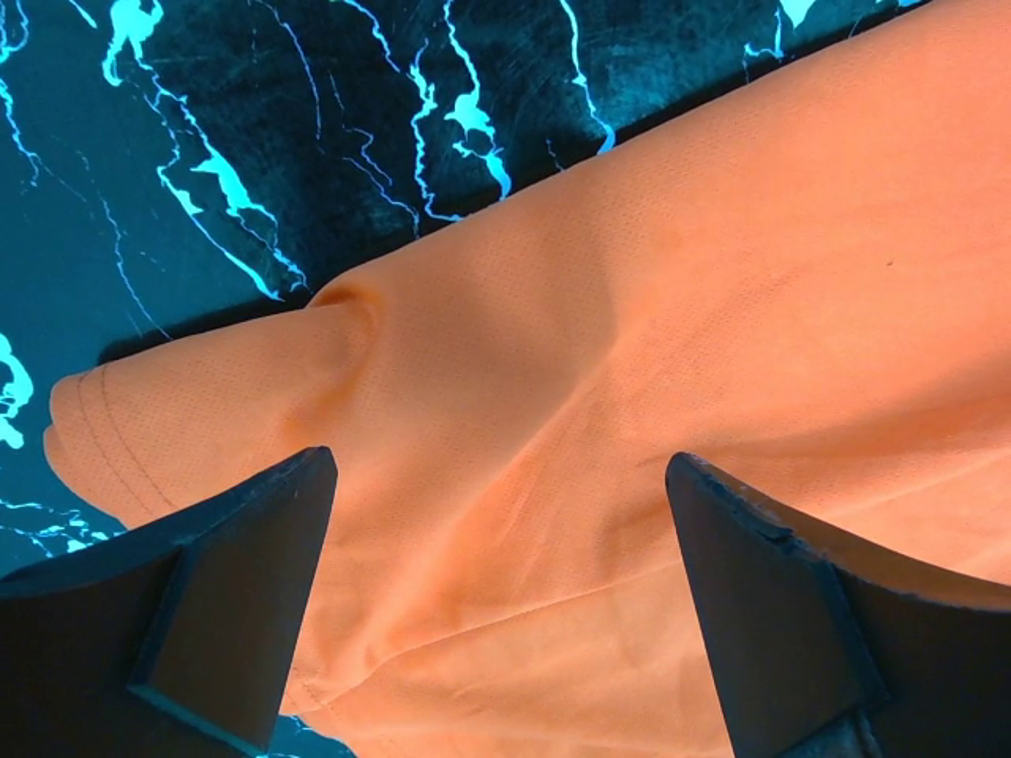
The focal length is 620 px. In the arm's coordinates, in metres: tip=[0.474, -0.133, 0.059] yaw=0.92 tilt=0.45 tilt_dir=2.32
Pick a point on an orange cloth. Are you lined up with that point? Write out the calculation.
Orange cloth: at (763, 288)
Spot straight below the gripper: (491, 402)
Gap right in the picture ≈ 0.079 m
Gap up in the picture ≈ 0.033 m
Picture right, in the arm's axes = (cos(yaw), sin(yaw)) = (cos(0.92), sin(0.92)) = (0.606, 0.796)
Picture up, in the arm's axes = (-sin(yaw), cos(yaw)) = (-0.796, 0.606)
Move = gap right × picture right + gap up × picture up = 0.079 × (0.606, 0.796) + 0.033 × (-0.796, 0.606) = (0.022, 0.083) m
Target = tip + move = (0.474, -0.133) + (0.022, 0.083) = (0.496, -0.050) m
Length of the move = √(0.022² + 0.083²) = 0.086 m
Lined up (within 0.02 m)? 0.086 ≥ 0.02, so no
